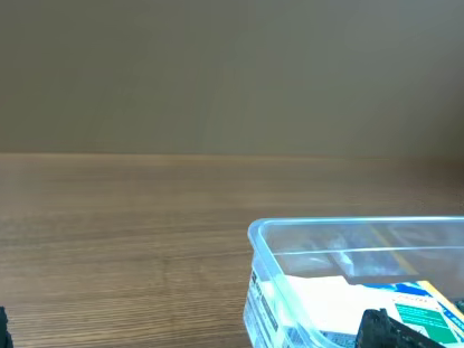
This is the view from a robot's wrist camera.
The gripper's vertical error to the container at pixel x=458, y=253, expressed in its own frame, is 12.3 cm down.
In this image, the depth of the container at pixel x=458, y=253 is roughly 33.9 cm.
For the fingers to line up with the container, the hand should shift 25.9 cm right.
